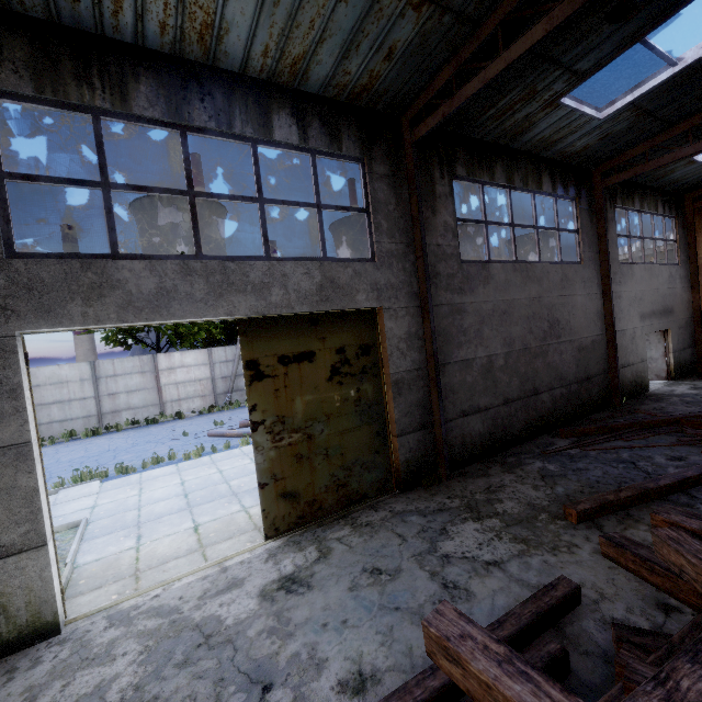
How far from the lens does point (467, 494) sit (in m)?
6.96

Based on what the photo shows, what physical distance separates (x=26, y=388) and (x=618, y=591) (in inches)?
302

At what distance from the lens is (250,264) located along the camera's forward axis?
19.1 feet

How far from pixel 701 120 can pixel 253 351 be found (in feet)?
42.4

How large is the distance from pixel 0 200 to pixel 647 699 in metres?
7.04

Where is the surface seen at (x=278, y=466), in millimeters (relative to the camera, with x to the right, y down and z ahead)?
(-1290, 2046, 6207)

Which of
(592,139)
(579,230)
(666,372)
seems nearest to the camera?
(592,139)

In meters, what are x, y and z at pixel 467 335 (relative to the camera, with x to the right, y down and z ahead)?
(2.80, -0.38, 8.41)

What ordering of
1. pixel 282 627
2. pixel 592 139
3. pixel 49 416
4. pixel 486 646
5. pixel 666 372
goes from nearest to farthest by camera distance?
pixel 486 646
pixel 282 627
pixel 592 139
pixel 666 372
pixel 49 416

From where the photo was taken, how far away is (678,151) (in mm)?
9719

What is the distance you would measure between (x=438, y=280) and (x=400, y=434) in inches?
139

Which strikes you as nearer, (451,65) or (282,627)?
(282,627)

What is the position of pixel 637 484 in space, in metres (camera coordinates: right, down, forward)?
(5.03, 2.34, 6.15)

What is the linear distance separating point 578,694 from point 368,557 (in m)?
2.84

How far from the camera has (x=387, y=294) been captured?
23.7 ft

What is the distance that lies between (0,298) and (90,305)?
888mm

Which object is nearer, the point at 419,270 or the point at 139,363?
the point at 419,270

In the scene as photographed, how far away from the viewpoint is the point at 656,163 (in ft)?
33.3

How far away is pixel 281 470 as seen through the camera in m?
6.24

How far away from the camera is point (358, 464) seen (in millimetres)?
7039

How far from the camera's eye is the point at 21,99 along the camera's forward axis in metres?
4.47

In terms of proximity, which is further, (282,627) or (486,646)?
(282,627)

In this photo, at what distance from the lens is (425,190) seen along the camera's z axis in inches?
308
